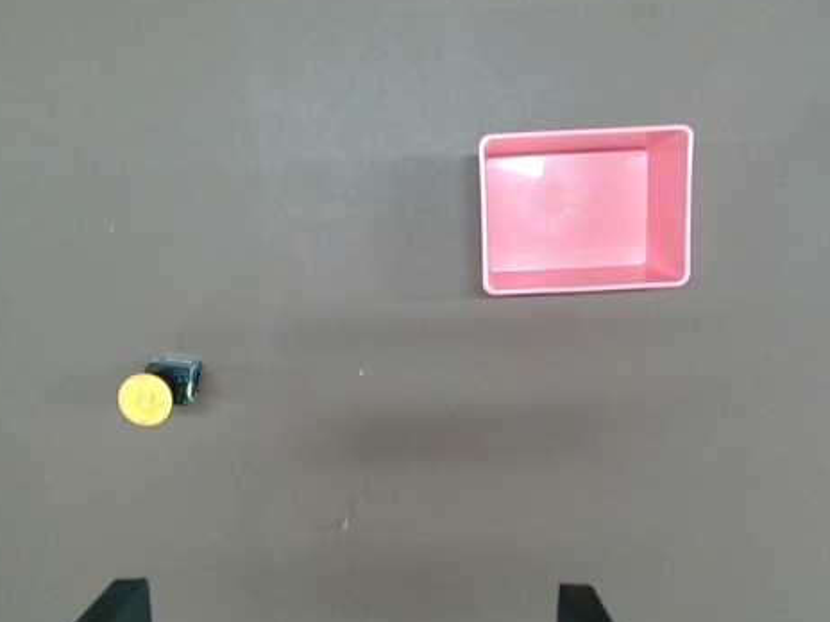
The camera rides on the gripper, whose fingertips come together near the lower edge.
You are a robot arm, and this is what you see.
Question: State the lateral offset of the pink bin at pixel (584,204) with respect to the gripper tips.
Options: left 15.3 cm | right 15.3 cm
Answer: right 15.3 cm

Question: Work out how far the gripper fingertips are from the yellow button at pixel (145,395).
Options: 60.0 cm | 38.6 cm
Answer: 38.6 cm

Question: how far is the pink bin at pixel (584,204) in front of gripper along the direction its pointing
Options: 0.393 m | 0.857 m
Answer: 0.393 m

